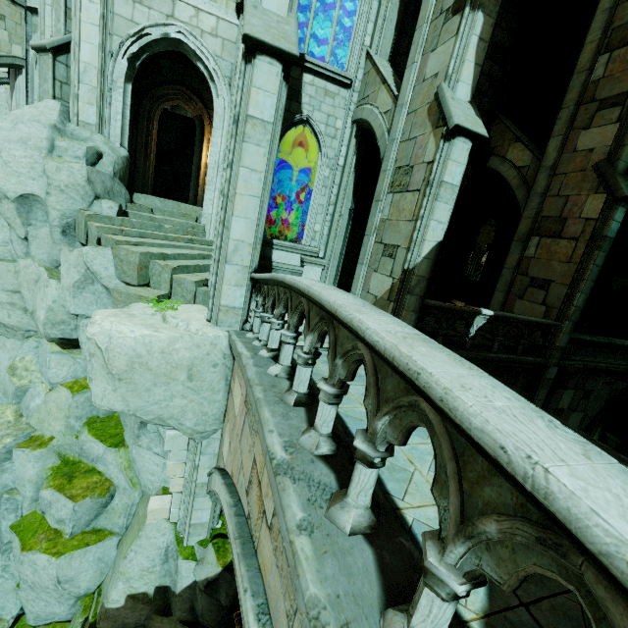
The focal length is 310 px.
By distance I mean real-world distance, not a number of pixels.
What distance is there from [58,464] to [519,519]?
11.4 m

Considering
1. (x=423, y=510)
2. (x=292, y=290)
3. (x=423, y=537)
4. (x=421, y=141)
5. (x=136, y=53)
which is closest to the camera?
(x=423, y=537)

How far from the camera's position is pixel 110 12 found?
855 centimetres

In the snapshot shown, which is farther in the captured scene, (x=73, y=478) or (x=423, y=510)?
(x=73, y=478)

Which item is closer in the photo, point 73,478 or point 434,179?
point 434,179

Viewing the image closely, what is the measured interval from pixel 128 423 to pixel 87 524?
116 inches

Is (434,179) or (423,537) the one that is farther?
(434,179)

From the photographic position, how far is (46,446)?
852 centimetres

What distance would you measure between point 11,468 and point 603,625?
12253 millimetres

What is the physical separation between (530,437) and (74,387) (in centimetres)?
1112

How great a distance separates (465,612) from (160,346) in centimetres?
521

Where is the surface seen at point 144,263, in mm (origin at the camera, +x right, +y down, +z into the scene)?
(-4235, -1264, 7855)

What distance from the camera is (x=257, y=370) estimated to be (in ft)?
12.9

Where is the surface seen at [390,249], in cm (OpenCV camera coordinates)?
(199, -168, 821)

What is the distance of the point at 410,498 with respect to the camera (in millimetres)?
2738

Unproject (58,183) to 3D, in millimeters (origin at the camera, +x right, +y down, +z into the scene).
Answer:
(-6799, -3484, 8352)

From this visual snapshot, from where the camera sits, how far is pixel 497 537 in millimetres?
1111

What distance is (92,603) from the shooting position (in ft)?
26.8

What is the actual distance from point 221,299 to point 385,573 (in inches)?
205

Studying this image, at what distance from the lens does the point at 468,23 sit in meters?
6.54

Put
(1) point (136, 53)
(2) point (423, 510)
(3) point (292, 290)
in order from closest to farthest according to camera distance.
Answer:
1. (2) point (423, 510)
2. (3) point (292, 290)
3. (1) point (136, 53)

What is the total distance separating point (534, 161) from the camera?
10984mm

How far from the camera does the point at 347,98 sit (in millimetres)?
11438
